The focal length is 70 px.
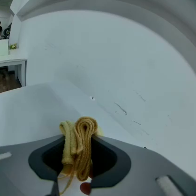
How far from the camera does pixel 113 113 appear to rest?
1.170 ft

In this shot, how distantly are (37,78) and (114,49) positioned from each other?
775 mm

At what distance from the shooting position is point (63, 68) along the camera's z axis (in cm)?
39.9

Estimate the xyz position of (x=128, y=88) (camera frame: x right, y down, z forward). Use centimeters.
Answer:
(12.9, -3.9, 30.2)

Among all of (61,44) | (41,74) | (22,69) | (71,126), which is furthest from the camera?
(22,69)

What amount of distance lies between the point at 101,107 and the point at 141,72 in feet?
0.780

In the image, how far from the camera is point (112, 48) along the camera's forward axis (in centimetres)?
27.7

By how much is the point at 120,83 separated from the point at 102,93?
9.3 cm

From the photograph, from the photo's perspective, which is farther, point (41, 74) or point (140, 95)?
point (41, 74)

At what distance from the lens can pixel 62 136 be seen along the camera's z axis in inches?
3.18

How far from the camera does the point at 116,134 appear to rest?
376 millimetres

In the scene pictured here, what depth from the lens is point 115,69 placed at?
299 mm

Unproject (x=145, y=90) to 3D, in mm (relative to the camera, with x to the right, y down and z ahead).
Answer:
(195, -32, 276)

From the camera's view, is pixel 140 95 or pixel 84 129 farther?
pixel 140 95

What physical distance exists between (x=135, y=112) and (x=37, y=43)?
3.219 ft

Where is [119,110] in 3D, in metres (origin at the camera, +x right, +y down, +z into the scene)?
(0.105, 0.058, 0.340)

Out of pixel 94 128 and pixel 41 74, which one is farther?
pixel 41 74

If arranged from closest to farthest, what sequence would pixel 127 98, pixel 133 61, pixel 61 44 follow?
pixel 133 61
pixel 127 98
pixel 61 44

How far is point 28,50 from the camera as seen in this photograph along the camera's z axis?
0.533 m

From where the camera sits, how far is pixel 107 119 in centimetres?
37.8

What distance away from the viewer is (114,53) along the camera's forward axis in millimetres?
282

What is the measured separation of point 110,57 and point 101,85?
135mm

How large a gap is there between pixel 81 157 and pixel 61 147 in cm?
2.9
